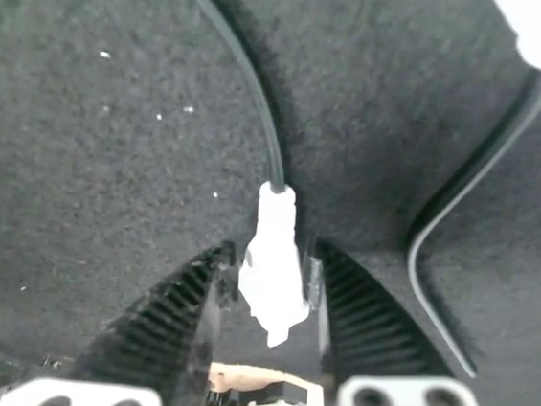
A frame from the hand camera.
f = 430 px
Q: Which is closer to where the photo was taken from, the spot at pixel x=532, y=74 or the white plug located at x=272, y=284?
A. the spot at pixel x=532, y=74
B. the white plug located at x=272, y=284
A: A
Q: Say how far the spot at pixel x=503, y=91 is from the white plug located at x=272, y=284.
A. 71mm
B. 115mm
C. 44mm
D. 27mm
A: A
Q: Between the spot at pixel x=507, y=183 and the spot at pixel x=140, y=236, which is at greater depth?
A. the spot at pixel x=140, y=236
B. the spot at pixel x=507, y=183
A: A
Q: Which is more close to camera, the spot at pixel x=43, y=169 or the spot at pixel x=490, y=17?
A. the spot at pixel x=43, y=169
B. the spot at pixel x=490, y=17
A: B
Q: From the camera, how far is the spot at pixel x=503, y=91?
A. 47mm
B. 13mm
C. 25mm
D. 89mm
A: D
Q: Estimate how far from the lens the spot at pixel x=530, y=181 is.
A. 103mm
B. 182mm
A: A
